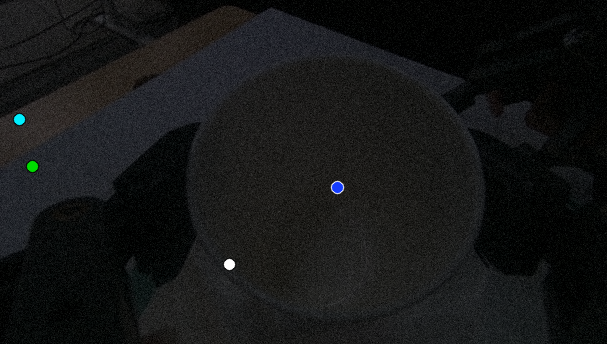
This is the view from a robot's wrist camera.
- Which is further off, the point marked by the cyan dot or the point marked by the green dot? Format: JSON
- {"estimate": "point marked by the cyan dot"}
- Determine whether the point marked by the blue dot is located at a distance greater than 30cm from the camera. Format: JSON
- {"estimate": false}
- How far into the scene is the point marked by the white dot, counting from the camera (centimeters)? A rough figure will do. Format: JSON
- {"estimate_cm": 7}
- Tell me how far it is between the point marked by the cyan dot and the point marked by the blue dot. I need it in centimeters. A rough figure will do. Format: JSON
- {"estimate_cm": 41}
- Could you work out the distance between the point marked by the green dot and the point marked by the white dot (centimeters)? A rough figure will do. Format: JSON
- {"estimate_cm": 33}
